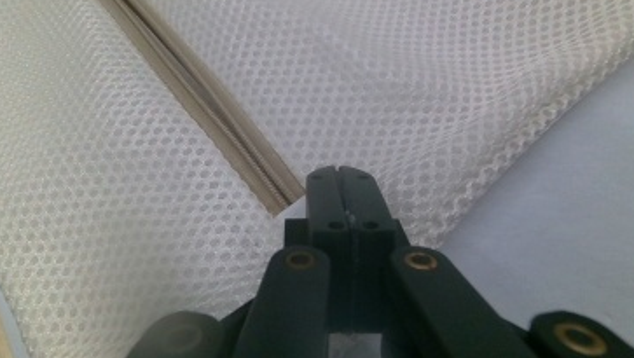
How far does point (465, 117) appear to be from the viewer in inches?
4.18

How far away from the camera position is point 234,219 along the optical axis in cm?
9.3

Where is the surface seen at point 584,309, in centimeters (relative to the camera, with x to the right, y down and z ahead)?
(7.0, 3.4, 10.2)

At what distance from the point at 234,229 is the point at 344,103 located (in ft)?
0.169

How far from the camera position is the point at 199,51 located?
14.3 cm

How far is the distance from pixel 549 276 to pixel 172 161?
108mm

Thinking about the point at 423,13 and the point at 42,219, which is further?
the point at 423,13

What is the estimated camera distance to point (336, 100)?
0.385ft

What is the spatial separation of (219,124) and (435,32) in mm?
86

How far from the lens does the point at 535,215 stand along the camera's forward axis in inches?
4.36

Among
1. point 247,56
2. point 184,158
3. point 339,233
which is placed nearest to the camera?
point 339,233

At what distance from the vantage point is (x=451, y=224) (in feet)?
0.297

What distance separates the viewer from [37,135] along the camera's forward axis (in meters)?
0.115

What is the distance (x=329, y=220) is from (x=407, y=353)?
0.028 m

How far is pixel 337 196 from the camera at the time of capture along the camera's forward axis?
8.5 cm

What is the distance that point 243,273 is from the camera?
88mm

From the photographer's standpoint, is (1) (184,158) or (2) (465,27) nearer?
(1) (184,158)

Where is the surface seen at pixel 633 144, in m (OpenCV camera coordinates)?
(0.094, -0.010, 0.116)

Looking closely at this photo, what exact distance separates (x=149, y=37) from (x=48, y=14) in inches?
2.05

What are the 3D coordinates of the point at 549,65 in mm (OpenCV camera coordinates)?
(67, -33, 111)

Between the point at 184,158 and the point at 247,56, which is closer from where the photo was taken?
the point at 184,158

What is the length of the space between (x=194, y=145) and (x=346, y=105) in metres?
0.046

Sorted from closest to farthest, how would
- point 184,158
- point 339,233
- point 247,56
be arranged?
point 339,233, point 184,158, point 247,56
